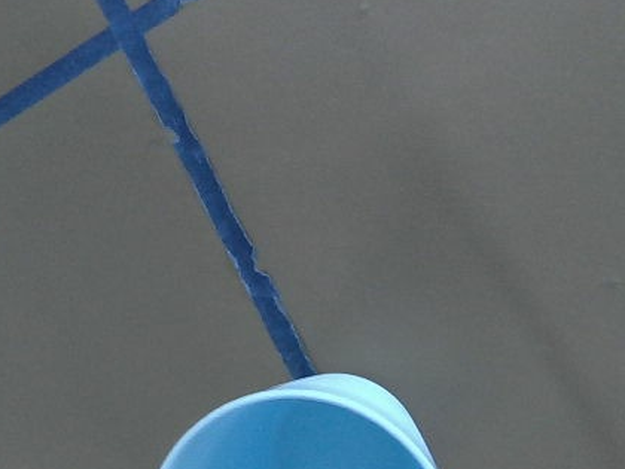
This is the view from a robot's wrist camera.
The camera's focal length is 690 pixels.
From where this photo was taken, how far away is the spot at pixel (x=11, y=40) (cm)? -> 26.3
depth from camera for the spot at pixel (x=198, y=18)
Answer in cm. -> 25.2
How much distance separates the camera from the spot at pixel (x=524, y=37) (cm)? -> 23.6
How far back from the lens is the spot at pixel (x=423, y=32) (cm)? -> 24.1
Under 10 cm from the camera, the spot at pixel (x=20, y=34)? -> No
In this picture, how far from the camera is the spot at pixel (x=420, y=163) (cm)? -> 23.9
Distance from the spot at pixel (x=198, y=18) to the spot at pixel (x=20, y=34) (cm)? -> 7.1
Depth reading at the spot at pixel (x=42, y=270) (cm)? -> 25.9
